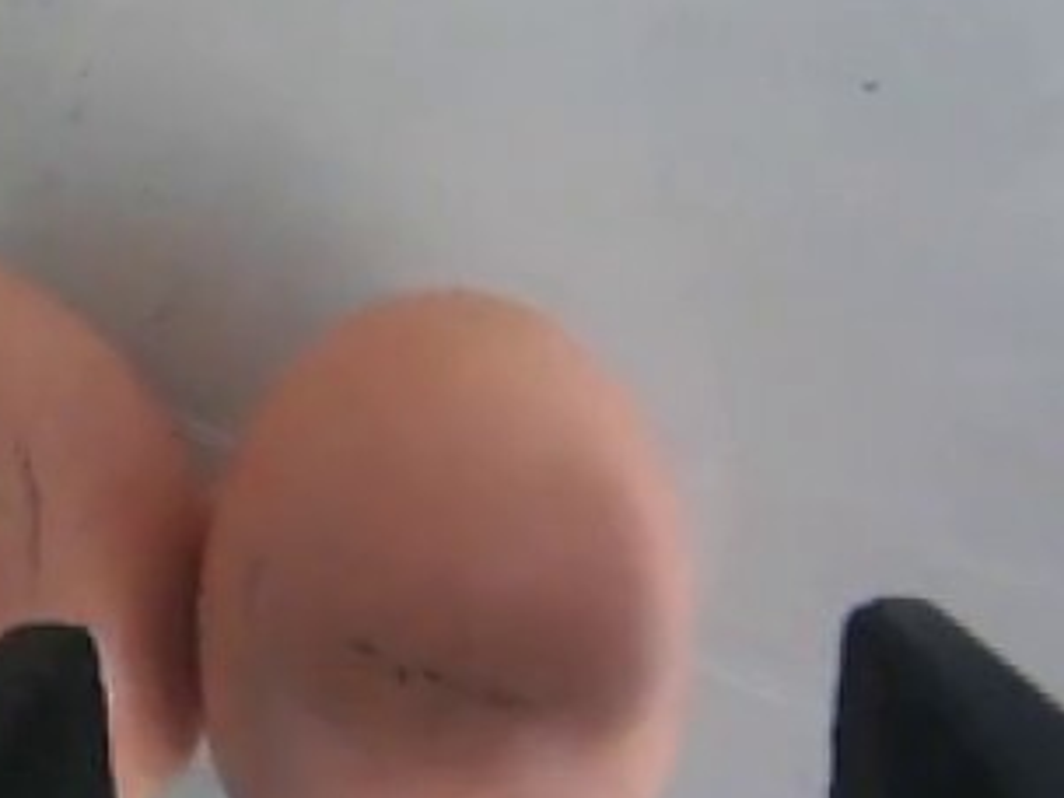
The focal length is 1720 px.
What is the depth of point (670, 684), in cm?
14.1
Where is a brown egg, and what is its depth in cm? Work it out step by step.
Location: (446, 582)
Endpoints: (204, 635), (691, 635)
Size in the image = 691 - 204 = 487 px
Physical size ~ 4.0 cm
Distance = focal length * physical size / size in the image = 1720 * 4.0 / 487 = 14.1 cm
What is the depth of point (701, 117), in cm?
16.9
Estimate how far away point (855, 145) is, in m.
0.167
